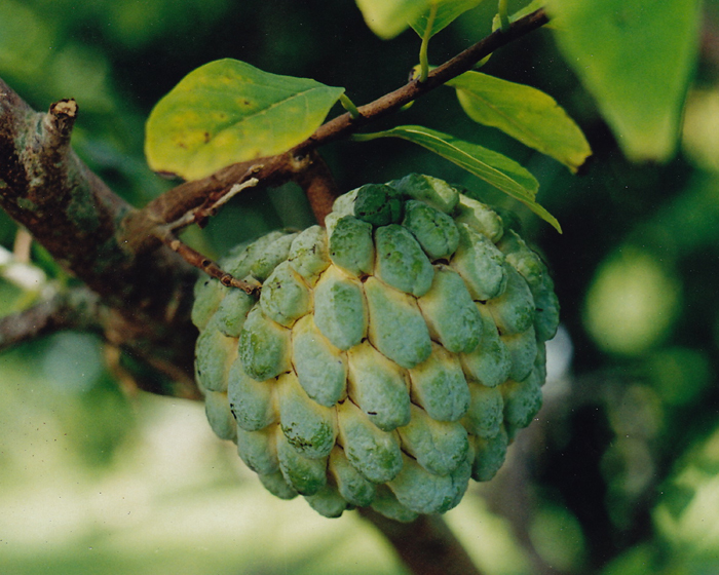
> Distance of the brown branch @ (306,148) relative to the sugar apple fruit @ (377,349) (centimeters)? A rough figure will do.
6 cm.
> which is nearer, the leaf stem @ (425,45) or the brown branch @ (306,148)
The leaf stem.
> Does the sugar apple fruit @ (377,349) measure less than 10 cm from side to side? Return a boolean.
True
